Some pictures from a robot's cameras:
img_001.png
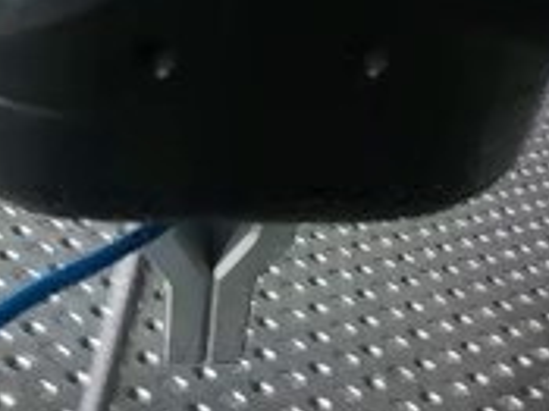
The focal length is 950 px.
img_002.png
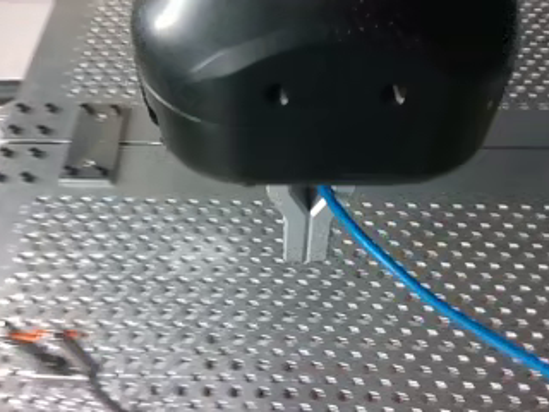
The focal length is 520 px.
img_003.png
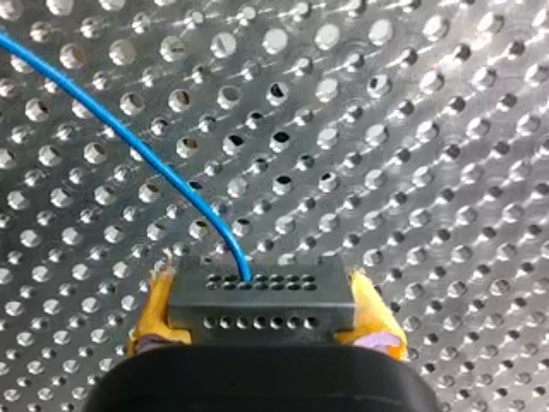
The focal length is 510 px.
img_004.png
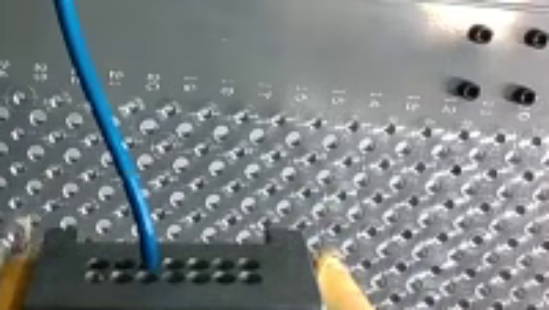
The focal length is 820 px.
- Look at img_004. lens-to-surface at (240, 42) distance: 0.436 m
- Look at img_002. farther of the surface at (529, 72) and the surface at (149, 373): The surface at (529, 72)
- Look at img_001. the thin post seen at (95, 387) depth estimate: 0.228 m
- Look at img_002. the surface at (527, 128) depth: 0.522 m
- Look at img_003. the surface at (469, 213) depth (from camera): 0.235 m
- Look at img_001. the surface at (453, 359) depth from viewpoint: 0.372 m
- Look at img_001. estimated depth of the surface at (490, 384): 0.360 m
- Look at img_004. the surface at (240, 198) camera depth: 0.461 m
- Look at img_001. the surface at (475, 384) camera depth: 0.357 m
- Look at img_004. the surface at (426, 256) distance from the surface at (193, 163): 0.145 m
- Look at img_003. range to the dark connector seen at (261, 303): 0.112 m
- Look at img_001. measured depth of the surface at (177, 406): 0.295 m
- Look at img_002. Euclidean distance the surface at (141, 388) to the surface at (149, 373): 0.013 m
